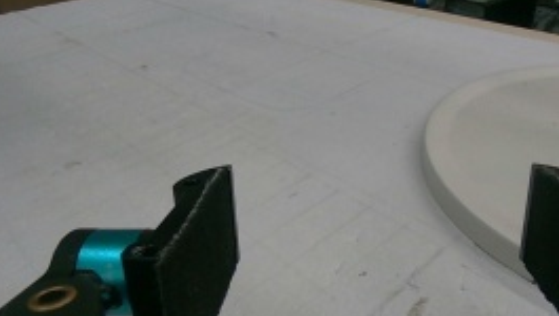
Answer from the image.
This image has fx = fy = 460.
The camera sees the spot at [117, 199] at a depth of 23 centimeters.
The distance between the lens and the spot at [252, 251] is 19 centimeters.
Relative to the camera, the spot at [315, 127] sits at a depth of 27 centimeters.
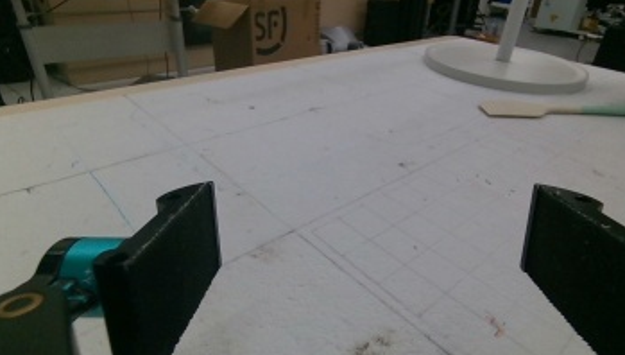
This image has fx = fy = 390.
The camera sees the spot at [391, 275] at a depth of 18 centimeters.
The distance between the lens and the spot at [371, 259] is 19 centimeters.
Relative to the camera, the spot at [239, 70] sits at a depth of 45 centimeters.
